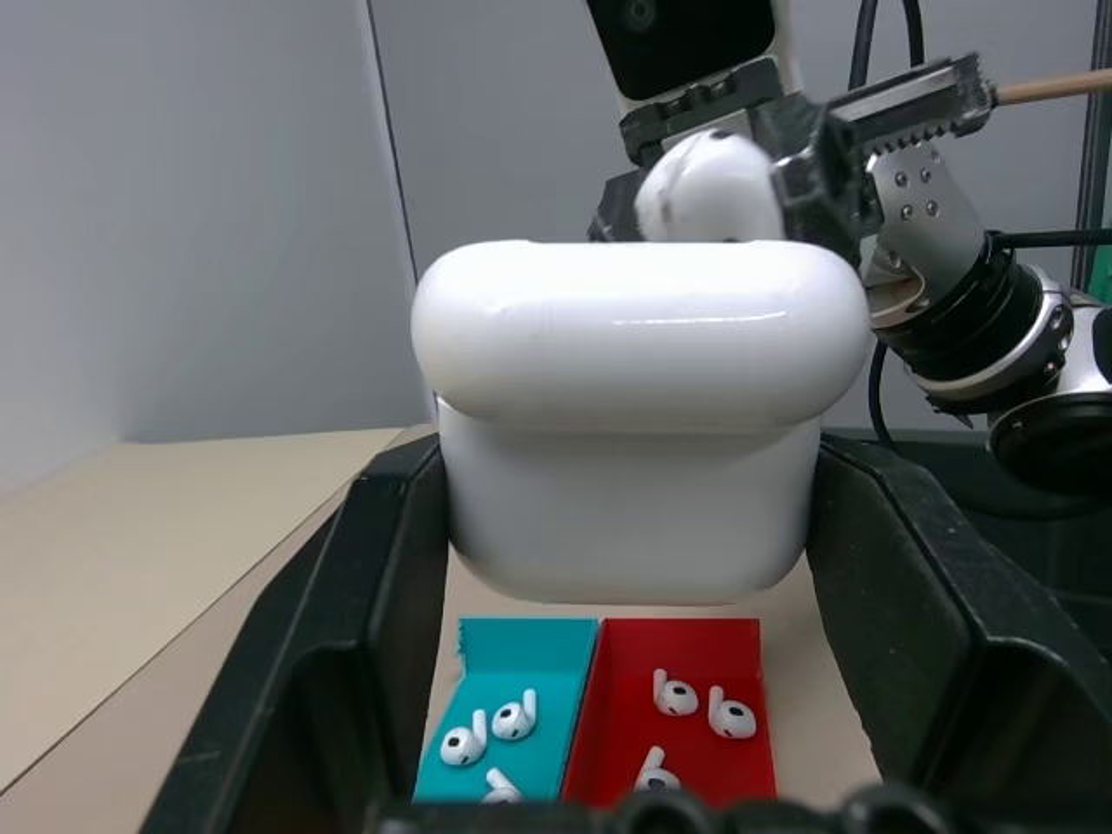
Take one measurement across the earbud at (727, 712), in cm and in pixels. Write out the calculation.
True size ~ 1.8 cm
Opposite edges: (709, 712), (753, 712)
Size in the image = 753 - 709 = 44 px
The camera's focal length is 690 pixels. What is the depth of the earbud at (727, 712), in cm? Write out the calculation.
Distance = focal length * true size / size in the image = 690 * 1.8 / 44 = 28.2 cm
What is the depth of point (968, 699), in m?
0.061
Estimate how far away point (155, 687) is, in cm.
35.9
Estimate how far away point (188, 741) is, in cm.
5.7
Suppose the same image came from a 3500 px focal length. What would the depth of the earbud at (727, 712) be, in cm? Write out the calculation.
Distance = focal length * true size / size in the image = 3500 * 1.8 / 44 = 143.2 cm
